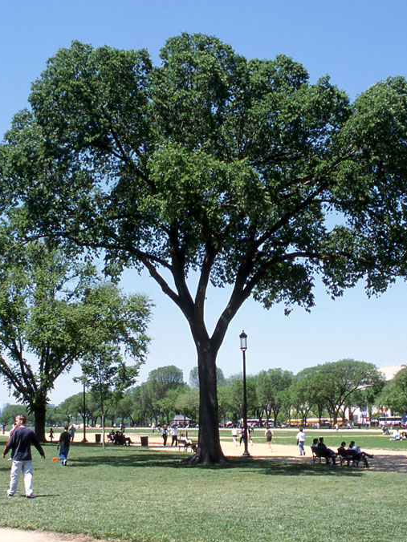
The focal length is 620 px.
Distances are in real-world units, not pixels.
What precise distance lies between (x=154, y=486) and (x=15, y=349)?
112 ft

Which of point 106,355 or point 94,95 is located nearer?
point 94,95

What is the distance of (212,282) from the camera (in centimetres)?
3086

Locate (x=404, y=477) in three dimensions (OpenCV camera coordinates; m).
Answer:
(6.06, 6.24, 18.48)

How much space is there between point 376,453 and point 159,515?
81.9ft

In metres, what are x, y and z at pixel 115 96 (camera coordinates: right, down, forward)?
(-3.37, -6.71, 23.99)

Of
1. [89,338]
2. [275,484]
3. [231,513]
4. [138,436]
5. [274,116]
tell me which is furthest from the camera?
[138,436]

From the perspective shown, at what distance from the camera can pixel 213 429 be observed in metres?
24.8

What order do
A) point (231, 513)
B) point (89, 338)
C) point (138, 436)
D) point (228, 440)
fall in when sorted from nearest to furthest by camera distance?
point (231, 513), point (89, 338), point (228, 440), point (138, 436)

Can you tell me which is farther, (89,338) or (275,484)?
(89,338)

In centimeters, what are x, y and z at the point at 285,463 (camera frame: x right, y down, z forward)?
(348, 817, 2606)

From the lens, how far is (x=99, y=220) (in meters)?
24.5

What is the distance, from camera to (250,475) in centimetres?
1968

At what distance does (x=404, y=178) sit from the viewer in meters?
22.5

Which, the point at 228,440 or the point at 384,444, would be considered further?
the point at 228,440

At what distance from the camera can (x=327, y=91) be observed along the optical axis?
22442mm

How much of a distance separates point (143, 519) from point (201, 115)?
1680cm

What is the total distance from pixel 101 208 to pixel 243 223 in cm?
601

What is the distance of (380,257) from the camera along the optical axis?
79.0 feet

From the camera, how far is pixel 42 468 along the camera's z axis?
22849 mm

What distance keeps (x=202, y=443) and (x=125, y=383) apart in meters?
27.4

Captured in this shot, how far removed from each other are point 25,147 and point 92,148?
2.65 meters

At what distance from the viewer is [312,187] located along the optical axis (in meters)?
24.9
